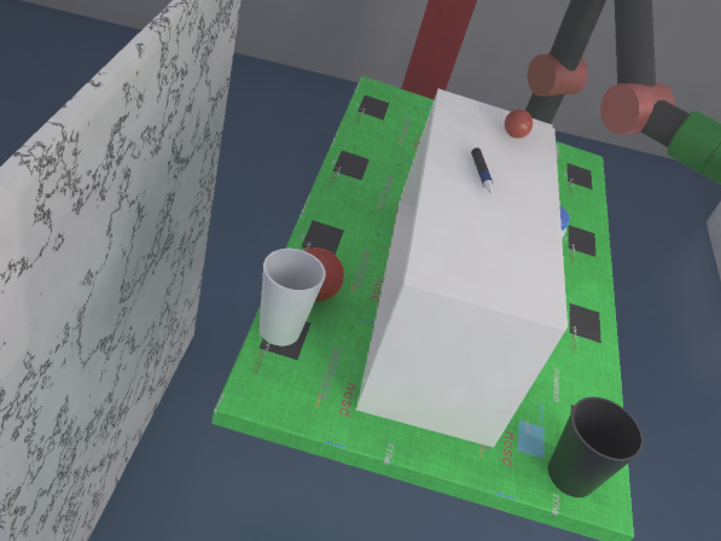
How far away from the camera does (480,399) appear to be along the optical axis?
2.922 ft

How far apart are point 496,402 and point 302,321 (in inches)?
10.16

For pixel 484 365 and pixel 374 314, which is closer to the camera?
pixel 484 365

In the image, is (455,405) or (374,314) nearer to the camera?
(455,405)

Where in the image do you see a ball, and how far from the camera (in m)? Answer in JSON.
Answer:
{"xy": [518, 123], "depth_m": 1.046}

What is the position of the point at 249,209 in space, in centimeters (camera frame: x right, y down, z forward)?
(-36.9, -20.3, 260.6)

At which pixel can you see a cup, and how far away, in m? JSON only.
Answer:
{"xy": [604, 435], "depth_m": 0.926}

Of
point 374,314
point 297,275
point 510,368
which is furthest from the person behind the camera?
point 374,314

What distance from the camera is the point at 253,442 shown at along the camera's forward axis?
1949 mm

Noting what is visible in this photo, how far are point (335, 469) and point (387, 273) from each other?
0.981 meters

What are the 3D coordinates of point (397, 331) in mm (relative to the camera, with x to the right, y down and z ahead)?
(41, 67, 840)

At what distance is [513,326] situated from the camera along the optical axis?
0.809 m

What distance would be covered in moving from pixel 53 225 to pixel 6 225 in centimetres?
12.3

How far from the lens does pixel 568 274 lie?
123.7 centimetres

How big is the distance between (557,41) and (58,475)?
1.108 meters

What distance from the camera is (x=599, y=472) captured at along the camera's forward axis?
0.865 metres

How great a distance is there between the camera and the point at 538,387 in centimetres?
103.7

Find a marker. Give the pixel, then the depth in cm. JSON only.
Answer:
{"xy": [482, 169], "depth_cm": 97.1}

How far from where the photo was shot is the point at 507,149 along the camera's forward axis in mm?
1048

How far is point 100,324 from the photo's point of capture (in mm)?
1284
